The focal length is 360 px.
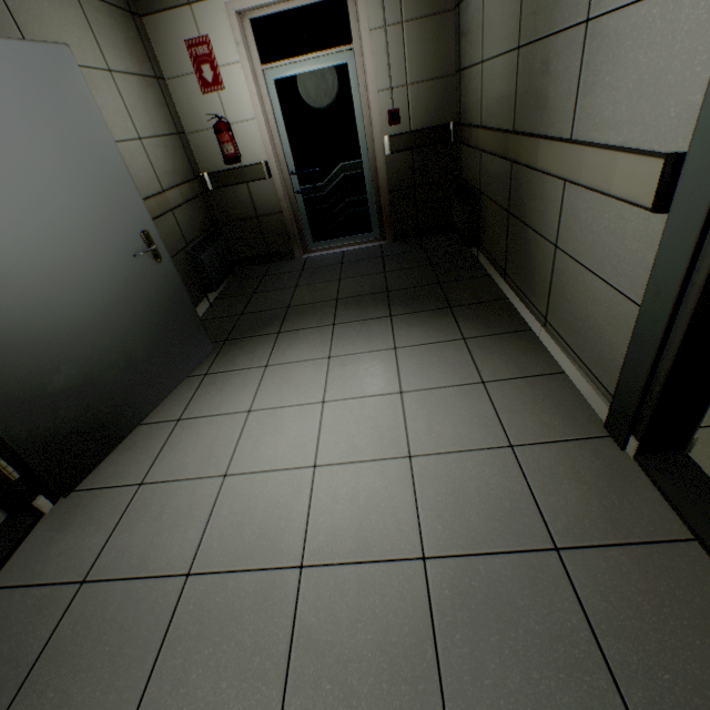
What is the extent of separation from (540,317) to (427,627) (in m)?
1.96

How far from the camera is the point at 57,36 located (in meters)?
2.45

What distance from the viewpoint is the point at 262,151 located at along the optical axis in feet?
13.5

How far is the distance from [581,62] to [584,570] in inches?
83.4

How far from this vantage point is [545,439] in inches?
69.1

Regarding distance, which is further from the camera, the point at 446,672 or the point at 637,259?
the point at 637,259

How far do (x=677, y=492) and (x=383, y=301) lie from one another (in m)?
2.39

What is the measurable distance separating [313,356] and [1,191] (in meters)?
1.89

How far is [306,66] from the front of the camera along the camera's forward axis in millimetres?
3781

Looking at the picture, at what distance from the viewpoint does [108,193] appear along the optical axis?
2150mm

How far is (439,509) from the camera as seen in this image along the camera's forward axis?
1557mm

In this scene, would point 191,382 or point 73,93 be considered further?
point 191,382

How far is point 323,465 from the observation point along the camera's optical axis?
73.5 inches

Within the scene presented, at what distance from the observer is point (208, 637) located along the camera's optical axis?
1313 mm

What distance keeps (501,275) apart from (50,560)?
137 inches

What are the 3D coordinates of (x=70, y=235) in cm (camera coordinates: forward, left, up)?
(196, 157, 66)

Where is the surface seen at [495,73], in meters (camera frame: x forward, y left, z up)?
(2.61, -1.03, 2.07)

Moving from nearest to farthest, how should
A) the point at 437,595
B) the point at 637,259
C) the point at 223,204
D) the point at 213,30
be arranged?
1. the point at 437,595
2. the point at 637,259
3. the point at 213,30
4. the point at 223,204

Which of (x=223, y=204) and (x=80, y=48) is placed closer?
(x=80, y=48)

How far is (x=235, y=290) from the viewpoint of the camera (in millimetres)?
4234

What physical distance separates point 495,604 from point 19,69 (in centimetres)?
314

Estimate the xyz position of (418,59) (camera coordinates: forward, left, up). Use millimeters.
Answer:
(3623, -651, 3017)

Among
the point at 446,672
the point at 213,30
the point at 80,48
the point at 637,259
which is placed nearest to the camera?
the point at 446,672
